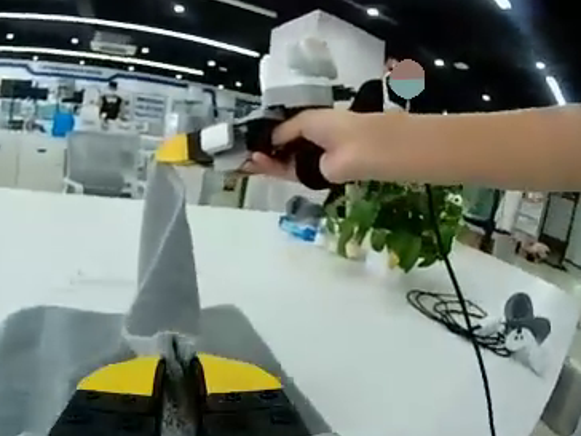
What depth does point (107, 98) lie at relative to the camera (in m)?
4.653

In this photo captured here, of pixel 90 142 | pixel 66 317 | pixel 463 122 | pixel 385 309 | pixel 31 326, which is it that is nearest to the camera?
pixel 463 122

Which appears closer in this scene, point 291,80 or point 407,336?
point 291,80

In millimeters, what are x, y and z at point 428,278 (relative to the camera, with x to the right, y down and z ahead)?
(434, 182, 969)

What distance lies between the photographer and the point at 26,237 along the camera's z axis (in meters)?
0.539

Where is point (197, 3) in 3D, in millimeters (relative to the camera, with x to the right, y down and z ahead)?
(-1072, -2874, 3761)

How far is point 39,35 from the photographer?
13.466ft

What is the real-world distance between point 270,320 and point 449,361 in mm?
339

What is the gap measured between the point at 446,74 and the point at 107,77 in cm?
561.3

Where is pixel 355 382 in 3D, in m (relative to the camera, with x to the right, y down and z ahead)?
(0.101, 0.220, 0.421)

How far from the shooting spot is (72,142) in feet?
6.486

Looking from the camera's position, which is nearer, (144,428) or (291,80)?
(144,428)

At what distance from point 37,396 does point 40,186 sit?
248.4cm

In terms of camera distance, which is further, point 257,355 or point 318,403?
point 257,355

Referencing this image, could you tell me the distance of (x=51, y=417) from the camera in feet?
0.689

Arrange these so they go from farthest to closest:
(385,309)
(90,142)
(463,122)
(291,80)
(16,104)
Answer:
(16,104)
(90,142)
(385,309)
(291,80)
(463,122)

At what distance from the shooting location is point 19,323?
1.002ft

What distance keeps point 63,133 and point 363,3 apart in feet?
11.907

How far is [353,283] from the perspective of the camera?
79.9 cm

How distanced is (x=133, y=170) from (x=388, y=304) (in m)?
2.271

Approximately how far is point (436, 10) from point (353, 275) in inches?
144.31

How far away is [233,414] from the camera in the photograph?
0.249 ft

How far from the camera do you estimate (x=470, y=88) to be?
439.6 cm
